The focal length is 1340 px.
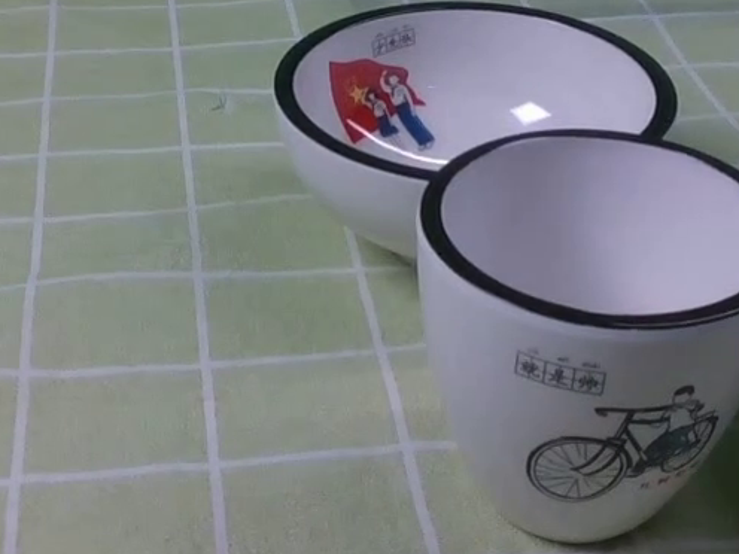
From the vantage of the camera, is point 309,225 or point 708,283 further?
point 309,225

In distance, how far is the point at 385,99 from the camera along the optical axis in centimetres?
42.5

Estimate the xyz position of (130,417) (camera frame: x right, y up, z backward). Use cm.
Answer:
(-6.1, -3.6, -33.9)

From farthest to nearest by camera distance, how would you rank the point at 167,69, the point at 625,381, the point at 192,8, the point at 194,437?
the point at 192,8 → the point at 167,69 → the point at 194,437 → the point at 625,381

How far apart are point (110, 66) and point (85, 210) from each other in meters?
0.10

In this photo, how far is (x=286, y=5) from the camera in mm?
543

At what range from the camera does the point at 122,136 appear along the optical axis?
0.46 m

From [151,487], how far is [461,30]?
0.602ft

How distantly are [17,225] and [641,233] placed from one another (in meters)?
0.20

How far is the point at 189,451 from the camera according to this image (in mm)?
329

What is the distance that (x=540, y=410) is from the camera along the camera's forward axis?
0.877ft

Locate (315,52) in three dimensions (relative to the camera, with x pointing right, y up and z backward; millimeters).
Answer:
(-16, 67, -400)

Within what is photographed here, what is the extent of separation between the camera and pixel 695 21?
536 millimetres

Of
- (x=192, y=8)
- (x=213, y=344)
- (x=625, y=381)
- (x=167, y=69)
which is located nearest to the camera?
(x=625, y=381)

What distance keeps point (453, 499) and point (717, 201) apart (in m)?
0.09

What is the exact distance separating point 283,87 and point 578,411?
0.504 feet

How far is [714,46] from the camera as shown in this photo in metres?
0.52

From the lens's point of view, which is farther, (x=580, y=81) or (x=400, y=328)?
(x=580, y=81)

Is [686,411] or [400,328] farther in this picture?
[400,328]

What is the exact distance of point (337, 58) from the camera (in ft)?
1.34

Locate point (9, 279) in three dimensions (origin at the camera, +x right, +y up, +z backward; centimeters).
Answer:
(-10.4, -0.1, -38.6)

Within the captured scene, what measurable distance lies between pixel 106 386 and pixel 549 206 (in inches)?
4.89

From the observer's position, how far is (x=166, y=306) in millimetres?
377
